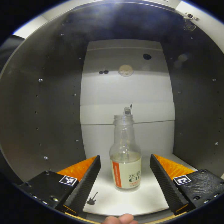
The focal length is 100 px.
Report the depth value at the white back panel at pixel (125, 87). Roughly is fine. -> 32 centimetres
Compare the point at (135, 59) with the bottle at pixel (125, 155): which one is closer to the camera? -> The bottle at pixel (125, 155)
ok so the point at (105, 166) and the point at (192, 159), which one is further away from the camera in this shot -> The point at (105, 166)
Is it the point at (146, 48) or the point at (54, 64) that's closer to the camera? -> The point at (54, 64)
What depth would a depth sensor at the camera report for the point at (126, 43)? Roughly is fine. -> 34 centimetres
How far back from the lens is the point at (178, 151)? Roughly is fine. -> 26 centimetres
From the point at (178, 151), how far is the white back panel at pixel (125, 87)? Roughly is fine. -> 32 centimetres
